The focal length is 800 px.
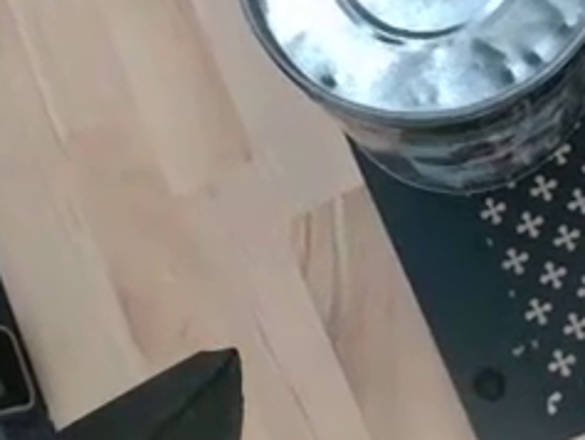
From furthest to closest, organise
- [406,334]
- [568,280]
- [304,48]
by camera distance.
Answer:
[406,334], [568,280], [304,48]

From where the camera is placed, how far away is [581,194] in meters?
0.222

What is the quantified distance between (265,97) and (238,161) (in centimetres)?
3.4

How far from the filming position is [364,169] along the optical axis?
0.801ft

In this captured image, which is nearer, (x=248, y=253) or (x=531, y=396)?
(x=531, y=396)

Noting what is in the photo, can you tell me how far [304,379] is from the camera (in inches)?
15.08

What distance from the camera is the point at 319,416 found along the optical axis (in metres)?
0.379

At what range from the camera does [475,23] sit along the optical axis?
153mm

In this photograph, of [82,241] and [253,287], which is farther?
[82,241]

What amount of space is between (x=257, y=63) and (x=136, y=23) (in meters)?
0.069

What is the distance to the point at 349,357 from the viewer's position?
377 millimetres

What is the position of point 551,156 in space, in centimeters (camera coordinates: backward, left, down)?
(-22.5, -7.6, -1.8)

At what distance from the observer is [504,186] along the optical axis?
9.02 inches

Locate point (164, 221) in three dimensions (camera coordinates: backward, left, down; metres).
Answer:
(-0.413, 0.062, 0.001)

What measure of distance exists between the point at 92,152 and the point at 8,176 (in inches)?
1.93

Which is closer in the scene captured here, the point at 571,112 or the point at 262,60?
the point at 571,112

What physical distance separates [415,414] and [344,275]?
73 millimetres

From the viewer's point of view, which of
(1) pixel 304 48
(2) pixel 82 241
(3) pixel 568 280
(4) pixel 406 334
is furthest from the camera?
(2) pixel 82 241

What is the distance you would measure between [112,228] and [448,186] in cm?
23.9

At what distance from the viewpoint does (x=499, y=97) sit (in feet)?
0.472

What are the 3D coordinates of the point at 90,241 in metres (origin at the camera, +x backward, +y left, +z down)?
(-0.424, 0.100, 0.011)

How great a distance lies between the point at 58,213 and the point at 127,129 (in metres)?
0.056

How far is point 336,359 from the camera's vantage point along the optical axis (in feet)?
1.244
